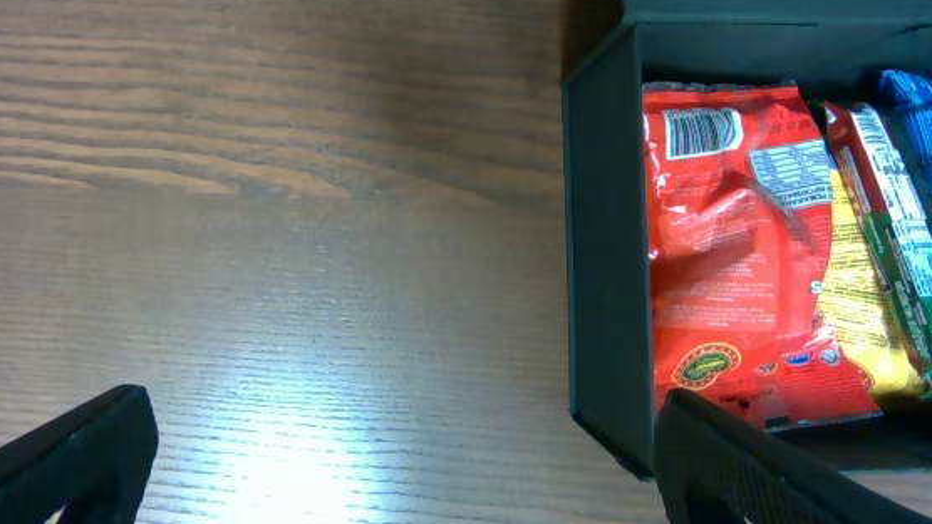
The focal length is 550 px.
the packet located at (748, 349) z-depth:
23.3 cm.
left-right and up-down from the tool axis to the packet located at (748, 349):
Right: 15.1 cm; down: 7.8 cm.
